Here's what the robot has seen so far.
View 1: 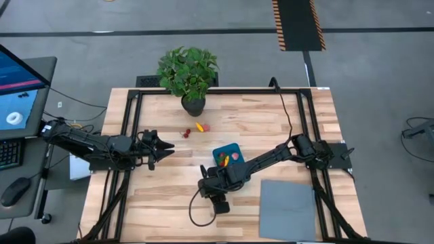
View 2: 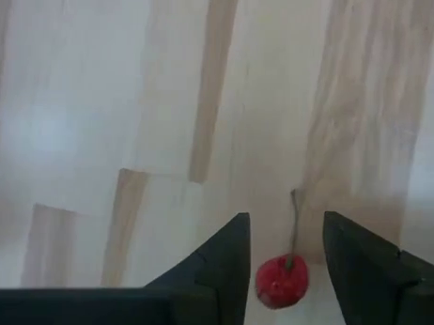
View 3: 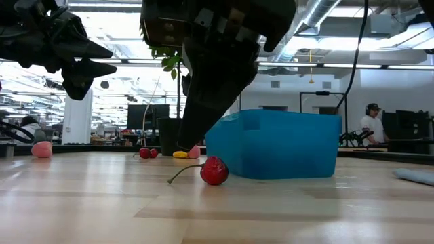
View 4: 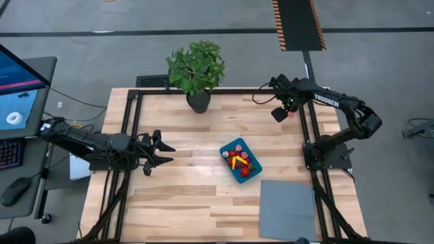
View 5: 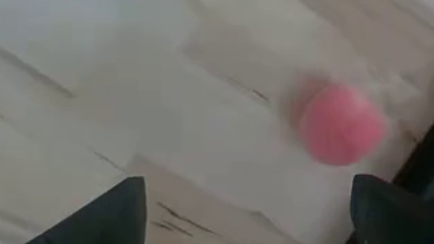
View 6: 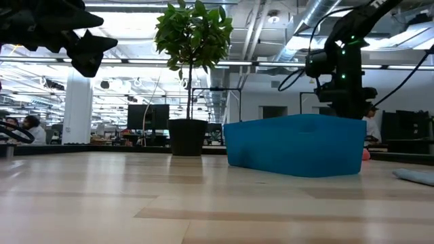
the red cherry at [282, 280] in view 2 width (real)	2.1 centimeters
